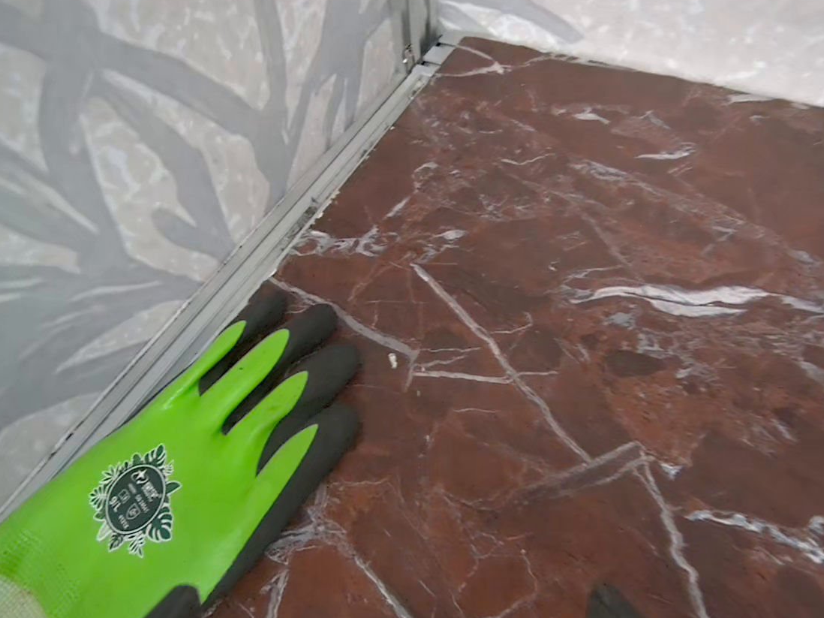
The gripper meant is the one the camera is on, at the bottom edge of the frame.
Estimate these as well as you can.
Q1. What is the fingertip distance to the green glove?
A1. 16.0cm

